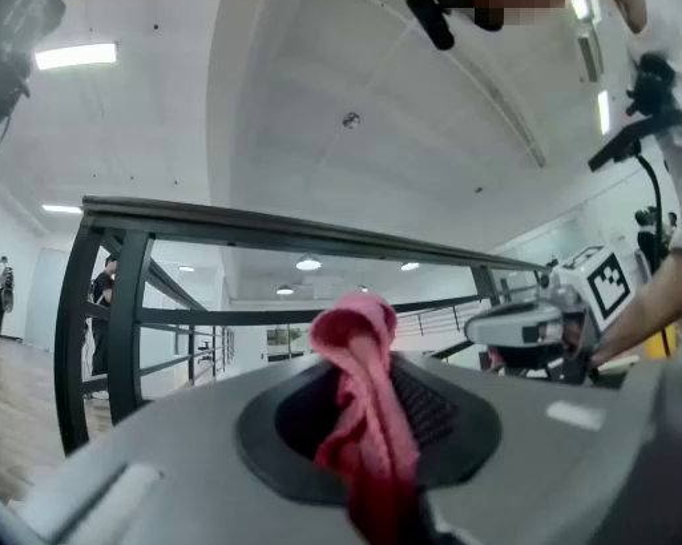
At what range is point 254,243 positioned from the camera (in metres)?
0.436

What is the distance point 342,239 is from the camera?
0.515 m

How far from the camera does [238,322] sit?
1.261 feet

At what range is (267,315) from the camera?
1.381 ft

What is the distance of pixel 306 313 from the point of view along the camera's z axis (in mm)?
476

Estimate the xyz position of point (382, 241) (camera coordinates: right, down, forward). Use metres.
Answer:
(0.121, -0.092, 0.572)

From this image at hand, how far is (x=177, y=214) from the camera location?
352 millimetres

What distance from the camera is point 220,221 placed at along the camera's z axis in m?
0.392

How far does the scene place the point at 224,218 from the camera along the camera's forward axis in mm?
395

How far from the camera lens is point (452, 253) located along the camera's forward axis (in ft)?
2.470
